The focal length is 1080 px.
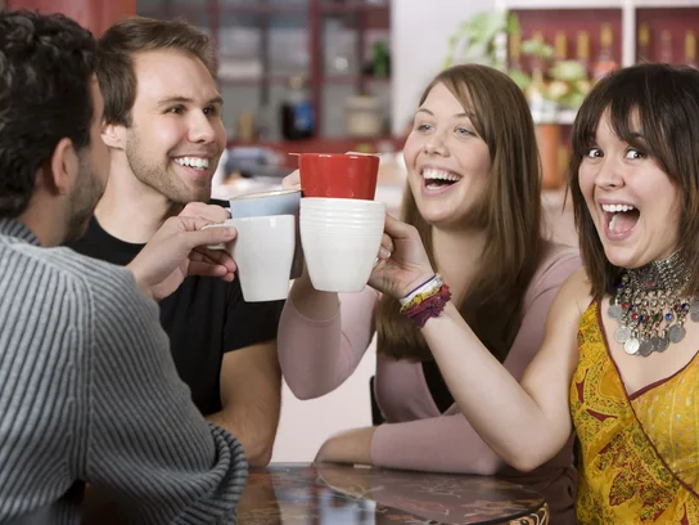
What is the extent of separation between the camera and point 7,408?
0.91 m

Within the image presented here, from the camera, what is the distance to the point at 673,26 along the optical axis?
6.85m

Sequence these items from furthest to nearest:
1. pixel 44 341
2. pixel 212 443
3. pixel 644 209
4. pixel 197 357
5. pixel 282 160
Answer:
pixel 282 160 > pixel 197 357 > pixel 644 209 > pixel 212 443 > pixel 44 341

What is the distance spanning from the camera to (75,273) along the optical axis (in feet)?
3.02

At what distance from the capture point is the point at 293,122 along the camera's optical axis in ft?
25.3

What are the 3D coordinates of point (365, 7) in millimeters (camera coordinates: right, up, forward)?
(114, 1804, 7648)

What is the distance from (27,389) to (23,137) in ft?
0.74

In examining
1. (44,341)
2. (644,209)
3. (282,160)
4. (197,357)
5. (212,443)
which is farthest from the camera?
(282,160)

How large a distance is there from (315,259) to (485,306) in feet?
2.30

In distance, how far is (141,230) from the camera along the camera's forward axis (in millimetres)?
1888

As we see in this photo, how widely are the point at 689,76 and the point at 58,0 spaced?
1154 millimetres

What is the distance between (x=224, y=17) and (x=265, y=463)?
256 inches

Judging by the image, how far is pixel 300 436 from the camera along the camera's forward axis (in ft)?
9.15

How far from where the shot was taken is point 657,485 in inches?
56.8

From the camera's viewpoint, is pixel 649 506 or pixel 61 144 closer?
pixel 61 144

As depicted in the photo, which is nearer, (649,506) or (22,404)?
(22,404)

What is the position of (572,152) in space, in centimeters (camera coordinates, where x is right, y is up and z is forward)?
(32, 16, 156)

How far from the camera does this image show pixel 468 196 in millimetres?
1855

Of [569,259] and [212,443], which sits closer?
[212,443]

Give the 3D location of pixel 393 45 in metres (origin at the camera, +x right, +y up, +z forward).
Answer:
(0.30, 1.48, 7.42)

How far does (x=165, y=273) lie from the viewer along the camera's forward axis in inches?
51.0

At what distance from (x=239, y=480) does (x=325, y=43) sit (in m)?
6.95

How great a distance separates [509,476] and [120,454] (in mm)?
808
